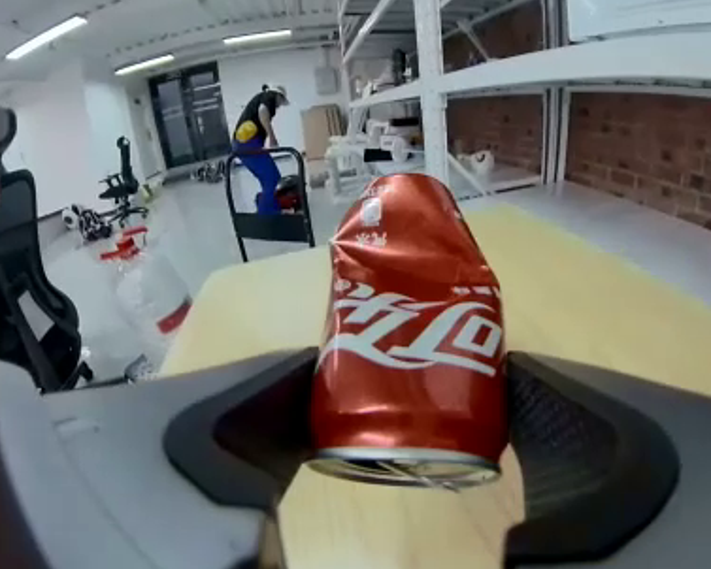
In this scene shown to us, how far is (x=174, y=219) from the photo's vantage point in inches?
136.06

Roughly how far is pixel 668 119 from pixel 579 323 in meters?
0.843

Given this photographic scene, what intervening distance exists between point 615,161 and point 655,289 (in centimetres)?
79.8

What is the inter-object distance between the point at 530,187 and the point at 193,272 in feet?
7.791

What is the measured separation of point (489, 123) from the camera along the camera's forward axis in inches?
51.02

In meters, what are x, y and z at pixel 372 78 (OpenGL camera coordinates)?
(0.080, 1.788, -2.073)

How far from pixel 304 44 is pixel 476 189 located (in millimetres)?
5447

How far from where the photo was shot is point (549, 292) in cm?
30.4

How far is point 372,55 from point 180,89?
5.152 metres

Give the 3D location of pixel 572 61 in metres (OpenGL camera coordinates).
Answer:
(0.297, 0.304, -0.240)

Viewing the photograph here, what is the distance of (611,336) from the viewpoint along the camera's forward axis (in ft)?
0.748

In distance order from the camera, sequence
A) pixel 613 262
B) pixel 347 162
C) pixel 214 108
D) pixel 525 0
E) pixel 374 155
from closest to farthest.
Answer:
pixel 613 262 < pixel 525 0 < pixel 374 155 < pixel 347 162 < pixel 214 108

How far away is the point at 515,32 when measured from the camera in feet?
2.702

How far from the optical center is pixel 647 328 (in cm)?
21.3

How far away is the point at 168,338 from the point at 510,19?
6.372ft

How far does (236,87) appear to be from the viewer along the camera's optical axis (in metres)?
4.628

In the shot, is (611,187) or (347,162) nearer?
(611,187)

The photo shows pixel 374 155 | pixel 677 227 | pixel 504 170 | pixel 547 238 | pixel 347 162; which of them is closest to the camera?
pixel 547 238

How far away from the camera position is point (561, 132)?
2.594 ft

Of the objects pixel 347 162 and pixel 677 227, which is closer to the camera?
pixel 677 227

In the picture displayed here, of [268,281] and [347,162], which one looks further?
[347,162]

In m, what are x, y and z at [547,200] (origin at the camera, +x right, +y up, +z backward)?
(0.644, 0.261, -0.785)

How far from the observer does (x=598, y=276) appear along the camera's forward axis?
0.298 metres
